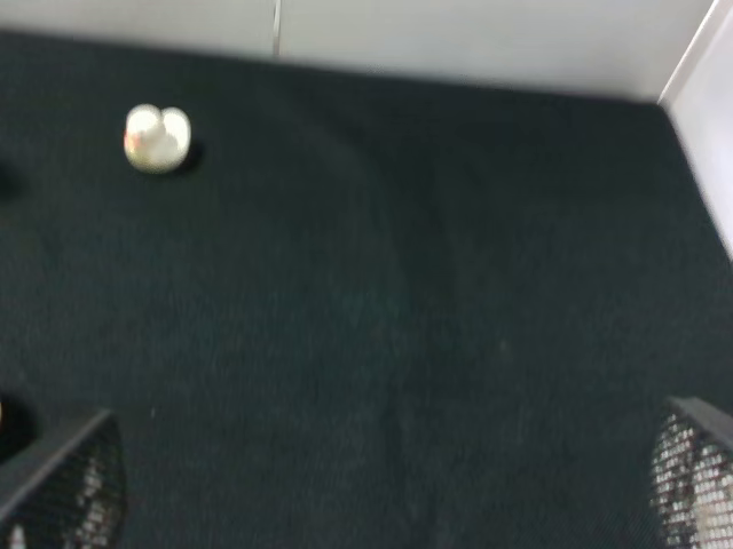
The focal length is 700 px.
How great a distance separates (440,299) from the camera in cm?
47.9

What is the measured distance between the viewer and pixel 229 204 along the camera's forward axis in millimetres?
505

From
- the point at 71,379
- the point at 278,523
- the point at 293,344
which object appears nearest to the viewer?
the point at 278,523

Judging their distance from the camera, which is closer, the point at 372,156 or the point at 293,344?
the point at 293,344

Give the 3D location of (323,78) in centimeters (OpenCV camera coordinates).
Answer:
(-4.0, -17.5, 62.1)

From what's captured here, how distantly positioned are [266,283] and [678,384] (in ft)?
0.921

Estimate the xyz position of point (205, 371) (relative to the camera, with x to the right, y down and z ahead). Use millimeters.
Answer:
(-97, 57, 414)

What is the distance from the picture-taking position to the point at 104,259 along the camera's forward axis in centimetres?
45.5

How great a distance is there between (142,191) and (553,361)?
30.8cm

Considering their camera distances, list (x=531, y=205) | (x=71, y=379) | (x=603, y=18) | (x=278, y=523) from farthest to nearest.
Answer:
(x=603, y=18), (x=531, y=205), (x=71, y=379), (x=278, y=523)

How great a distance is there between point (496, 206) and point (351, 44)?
0.677 ft

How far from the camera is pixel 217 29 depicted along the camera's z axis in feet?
2.004

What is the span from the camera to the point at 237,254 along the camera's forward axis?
0.476 metres

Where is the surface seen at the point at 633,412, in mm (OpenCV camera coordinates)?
(168, 87, 445)

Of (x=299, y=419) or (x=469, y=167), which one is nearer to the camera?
(x=299, y=419)

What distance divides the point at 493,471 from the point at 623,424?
0.096 metres

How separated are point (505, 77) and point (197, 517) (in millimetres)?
482

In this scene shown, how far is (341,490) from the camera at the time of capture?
38.1 cm

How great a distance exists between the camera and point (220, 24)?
608 mm

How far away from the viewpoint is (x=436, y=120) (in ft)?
1.992

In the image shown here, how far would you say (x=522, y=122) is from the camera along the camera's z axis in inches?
24.61

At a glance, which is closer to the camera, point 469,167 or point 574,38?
point 469,167

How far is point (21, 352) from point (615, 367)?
36.8 centimetres
